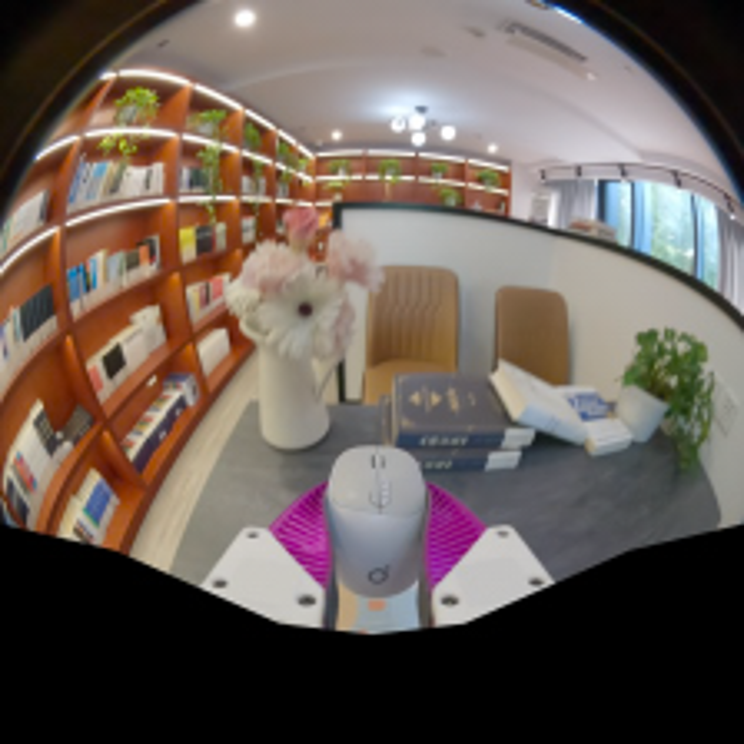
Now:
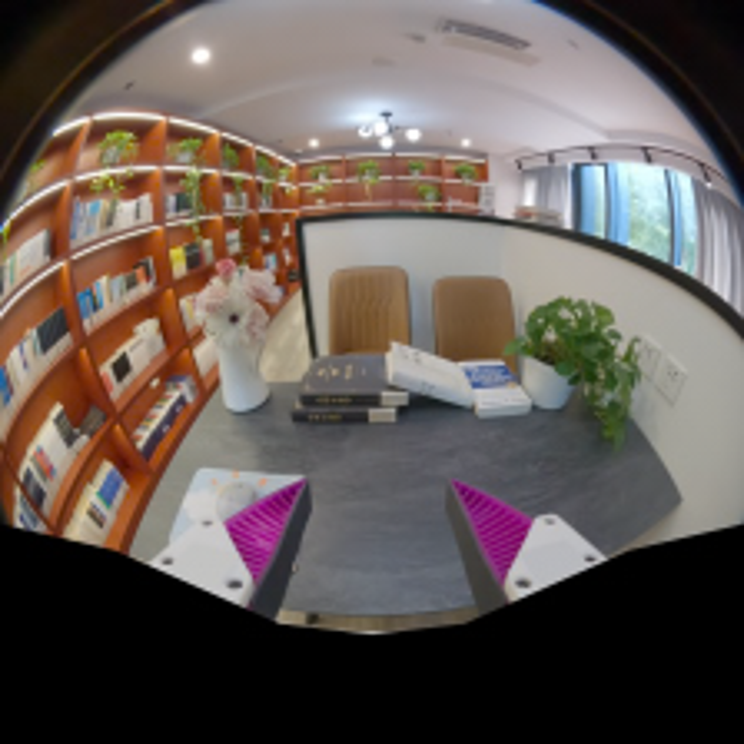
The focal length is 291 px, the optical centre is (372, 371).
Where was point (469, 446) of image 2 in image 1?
[594, 492]
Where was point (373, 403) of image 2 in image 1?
[495, 444]
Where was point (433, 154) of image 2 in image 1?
[457, 158]
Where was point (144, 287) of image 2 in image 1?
[146, 269]
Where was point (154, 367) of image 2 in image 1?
[153, 363]
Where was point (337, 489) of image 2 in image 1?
hidden
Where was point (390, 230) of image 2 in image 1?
[440, 227]
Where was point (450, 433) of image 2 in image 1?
[573, 478]
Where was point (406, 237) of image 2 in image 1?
[458, 236]
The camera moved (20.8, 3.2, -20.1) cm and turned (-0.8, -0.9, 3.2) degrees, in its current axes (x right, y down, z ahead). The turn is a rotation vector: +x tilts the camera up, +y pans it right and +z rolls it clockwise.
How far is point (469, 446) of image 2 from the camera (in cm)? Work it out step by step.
Same point in image 1: (594, 492)
Lens distortion: too large to triangulate
Estimated depth: about 55.5 cm
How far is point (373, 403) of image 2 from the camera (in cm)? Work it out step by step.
Same point in image 1: (495, 444)
Lens distortion: too large to triangulate
Estimated depth: about 63.3 cm
